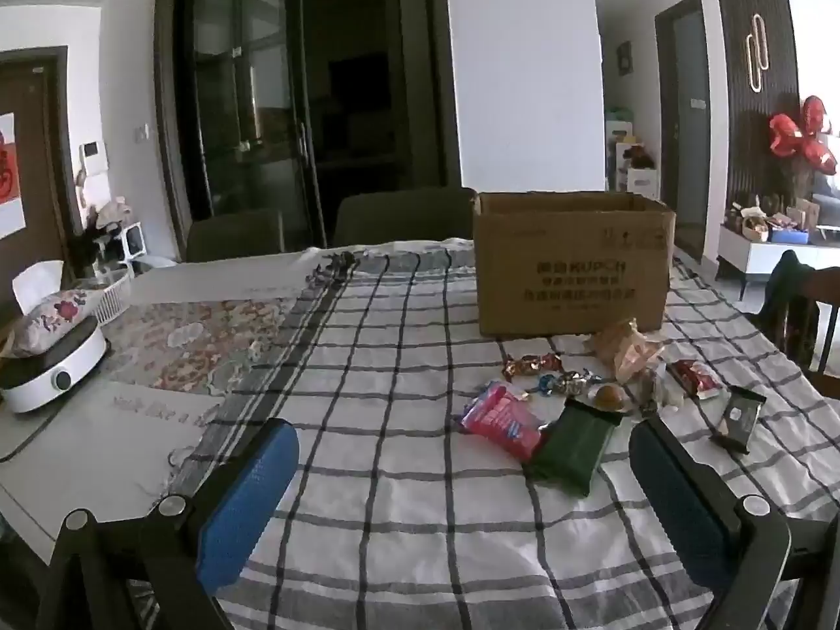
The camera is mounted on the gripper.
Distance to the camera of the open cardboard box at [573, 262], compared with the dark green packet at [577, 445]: farther.
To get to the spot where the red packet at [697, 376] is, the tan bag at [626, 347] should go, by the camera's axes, 6.6 centimetres to the right, 2.8 centimetres down and 4.3 centimetres back.
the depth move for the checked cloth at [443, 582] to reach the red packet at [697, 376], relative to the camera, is farther
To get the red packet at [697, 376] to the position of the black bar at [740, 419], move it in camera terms 2.0 centimetres to the right, 3.3 centimetres down and 5.4 centimetres back.
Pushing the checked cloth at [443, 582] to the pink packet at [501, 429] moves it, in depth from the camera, farther
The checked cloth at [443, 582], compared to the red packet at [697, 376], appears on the left side in the image.
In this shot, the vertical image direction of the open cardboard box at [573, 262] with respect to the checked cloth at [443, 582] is up.
